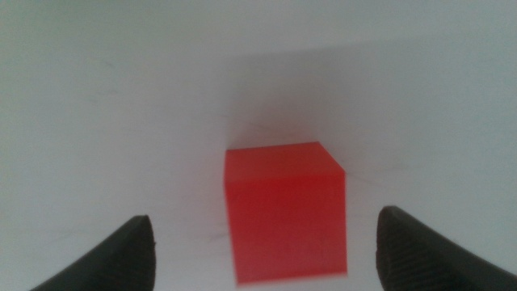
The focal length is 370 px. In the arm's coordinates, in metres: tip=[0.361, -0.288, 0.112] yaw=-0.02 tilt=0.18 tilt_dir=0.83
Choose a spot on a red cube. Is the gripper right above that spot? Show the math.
Red cube: at (284, 179)
Going straight down, the gripper lands at: (261, 209)
Gap right in the picture ≈ 0.010 m
Gap up in the picture ≈ 0.012 m
Picture right, in the arm's axes = (cos(yaw), sin(yaw)) = (cos(-0.02), sin(-0.02)) = (1.000, -0.020)
Picture up, in the arm's axes = (-sin(yaw), cos(yaw)) = (0.020, 1.000)
Move = gap right · picture right + gap up · picture up = 0.010 · (1.000, -0.020) + 0.012 · (0.020, 1.000) = (0.010, 0.012) m
Goal = tip + move = (0.361, -0.288) + (0.010, 0.012) = (0.371, -0.276) m
Distance to move = √(0.010² + 0.012²) = 0.016 m
Lined up (within 0.02 m)? 0.016 < 0.02, so yes
